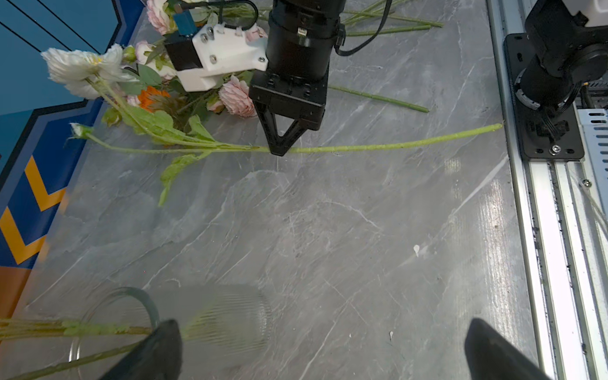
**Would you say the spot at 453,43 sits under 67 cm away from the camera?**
yes

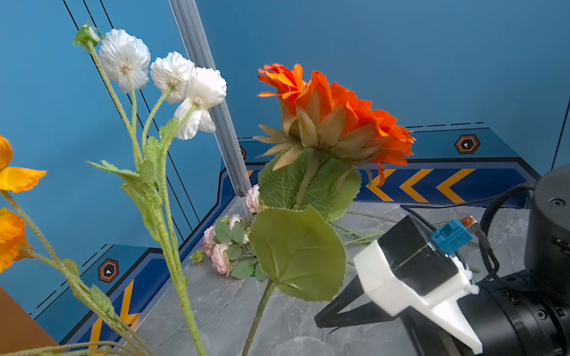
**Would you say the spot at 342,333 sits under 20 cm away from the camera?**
no

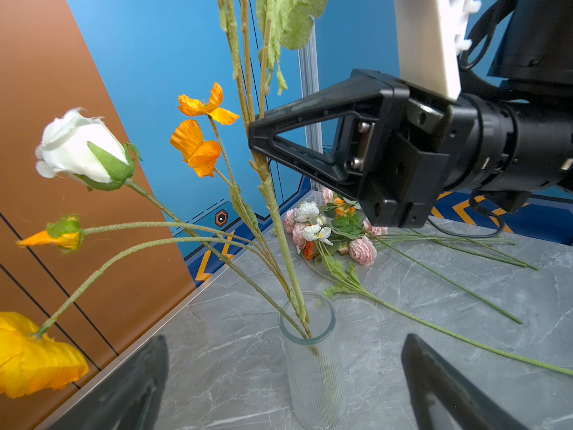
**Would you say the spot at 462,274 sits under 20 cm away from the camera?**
no

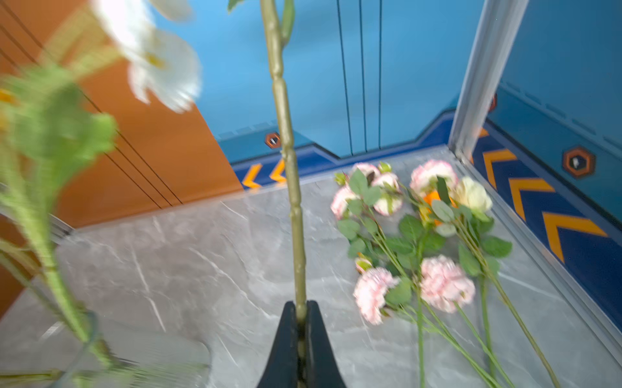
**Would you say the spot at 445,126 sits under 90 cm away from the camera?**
yes

